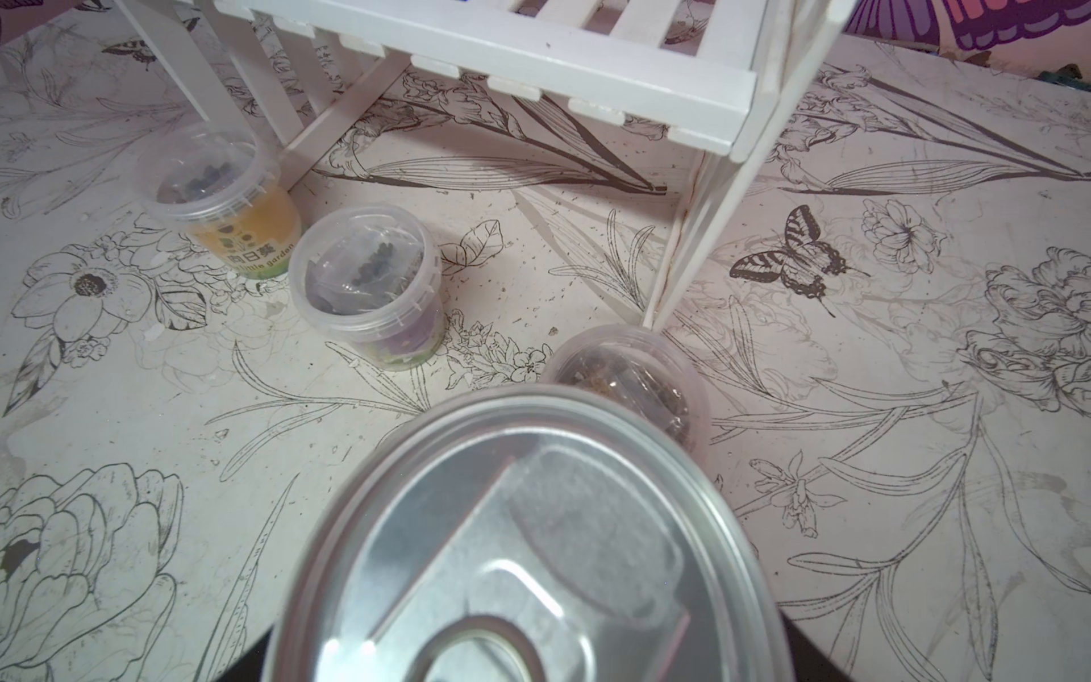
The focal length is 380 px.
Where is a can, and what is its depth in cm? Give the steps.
Location: (528, 545)
Edges: (315, 533), (743, 533)
Apparent span = 743 - 315 = 428 px
True span ~ 7.0 cm
Distance from the camera = focal length * true span / apparent span = 380 * 7.0 / 428 = 6.2 cm
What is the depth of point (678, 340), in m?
0.237
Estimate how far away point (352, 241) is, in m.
0.192
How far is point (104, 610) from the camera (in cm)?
17.6
